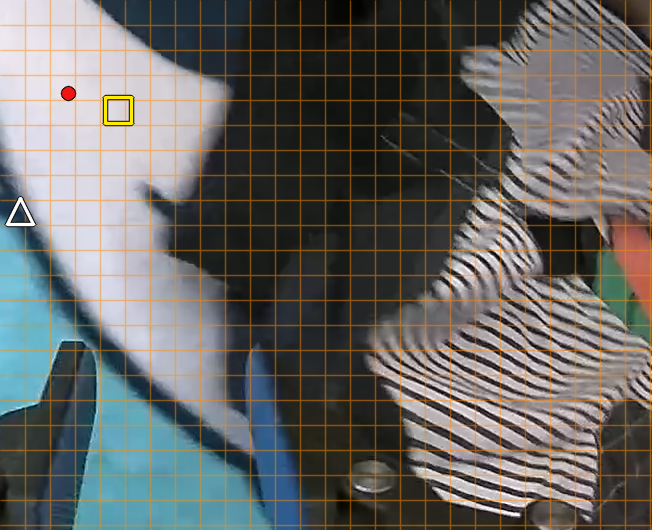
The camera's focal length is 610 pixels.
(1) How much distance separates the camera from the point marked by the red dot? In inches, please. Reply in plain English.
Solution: Measured from the camera, the point marked by the red dot is 6.3 in away.
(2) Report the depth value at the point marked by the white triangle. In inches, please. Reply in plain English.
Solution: The point marked by the white triangle lies at roughly 5.8 in from the camera.
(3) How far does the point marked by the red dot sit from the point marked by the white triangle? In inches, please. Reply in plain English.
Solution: Measured point to point, the point marked by the white triangle and the point marked by the red dot are 1.5 in apart.
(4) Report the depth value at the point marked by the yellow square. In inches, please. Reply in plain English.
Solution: Looking through the camera, the point marked by the yellow square is about 6.6 in away.
